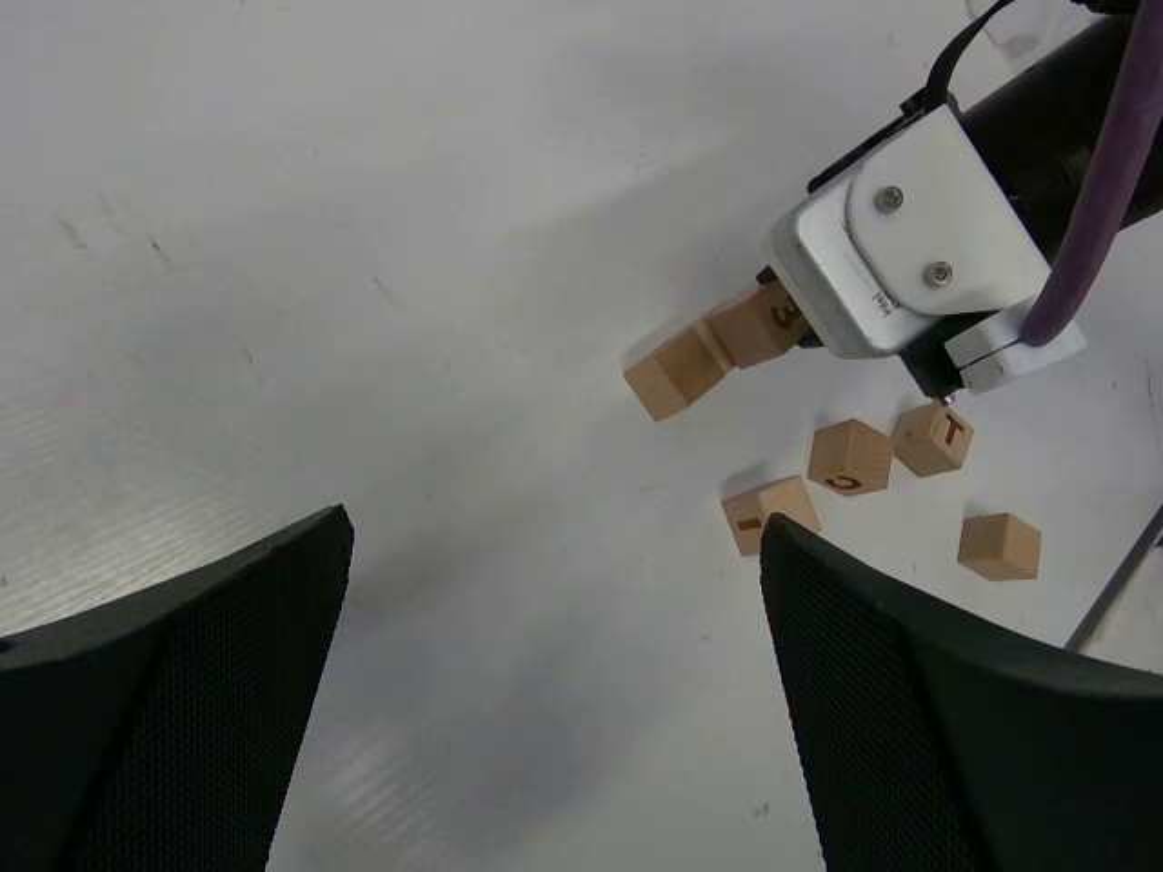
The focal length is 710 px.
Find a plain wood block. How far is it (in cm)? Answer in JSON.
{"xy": [749, 509], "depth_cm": 34.4}
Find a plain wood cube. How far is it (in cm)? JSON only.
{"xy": [931, 436], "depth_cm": 39.5}
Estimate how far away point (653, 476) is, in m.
0.35
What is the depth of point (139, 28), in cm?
29.5
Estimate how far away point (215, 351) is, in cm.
27.9
